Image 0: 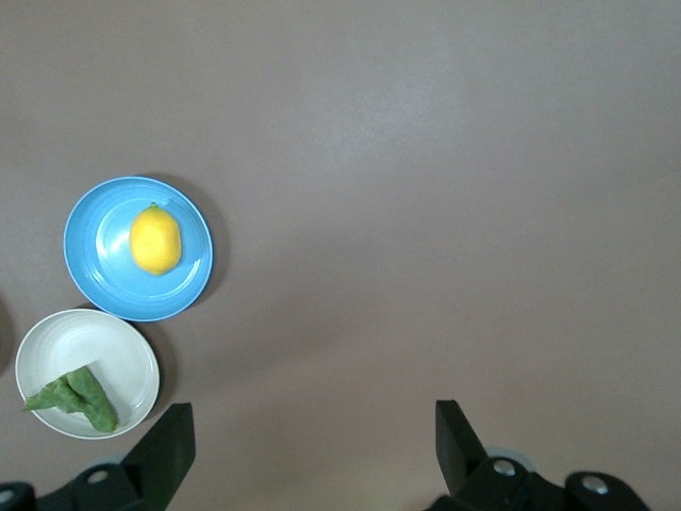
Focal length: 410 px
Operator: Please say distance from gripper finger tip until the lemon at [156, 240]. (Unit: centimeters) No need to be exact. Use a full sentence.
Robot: The straight-line distance between the gripper tips and the lemon at [156, 240] is 42 cm.
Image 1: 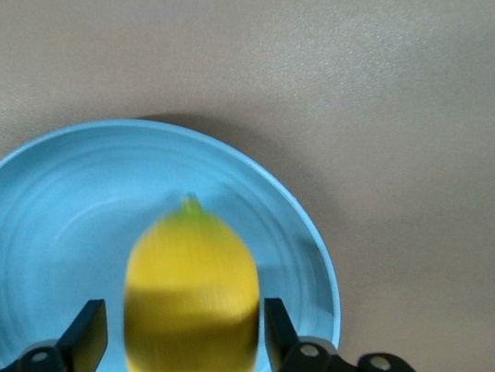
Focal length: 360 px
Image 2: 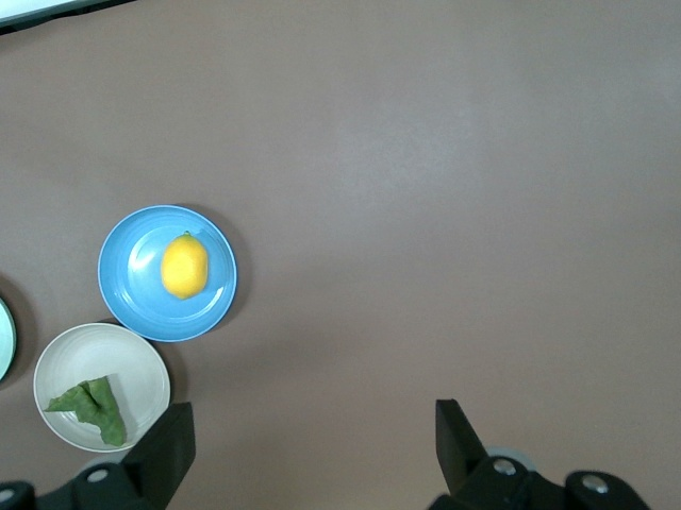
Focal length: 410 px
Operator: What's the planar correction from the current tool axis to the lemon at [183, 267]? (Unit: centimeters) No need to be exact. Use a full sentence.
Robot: Aligning the claw with the lemon at [183, 267] in the gripper's frame takes 20 cm left and 0 cm up.
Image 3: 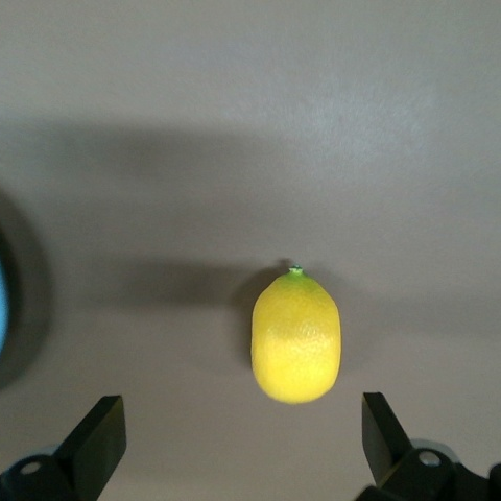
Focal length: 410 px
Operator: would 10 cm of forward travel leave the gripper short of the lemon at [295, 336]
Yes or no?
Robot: no
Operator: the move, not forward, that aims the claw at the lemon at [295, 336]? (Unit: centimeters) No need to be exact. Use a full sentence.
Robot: For a straight-on approach to the lemon at [295, 336], shift the end effector 3 cm right and 0 cm up.
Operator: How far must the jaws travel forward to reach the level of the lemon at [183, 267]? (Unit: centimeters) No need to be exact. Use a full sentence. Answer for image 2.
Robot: For the fingertips to be even with the lemon at [183, 267], the arm must advance 39 cm.
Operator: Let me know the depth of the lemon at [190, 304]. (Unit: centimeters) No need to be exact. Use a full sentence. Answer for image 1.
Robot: By my estimate, the lemon at [190, 304] is 14 cm from the camera.
